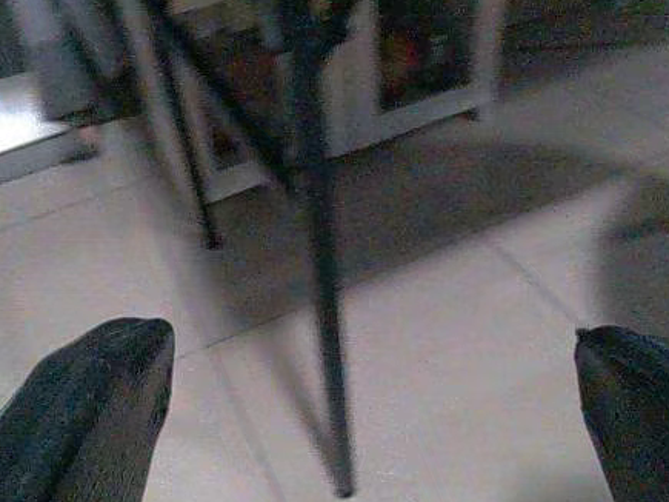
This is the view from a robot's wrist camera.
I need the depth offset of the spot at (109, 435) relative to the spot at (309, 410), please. About -0.822 m.
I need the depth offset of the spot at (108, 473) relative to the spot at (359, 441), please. About -0.783 m.
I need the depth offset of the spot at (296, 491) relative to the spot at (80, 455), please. About 0.748 m.
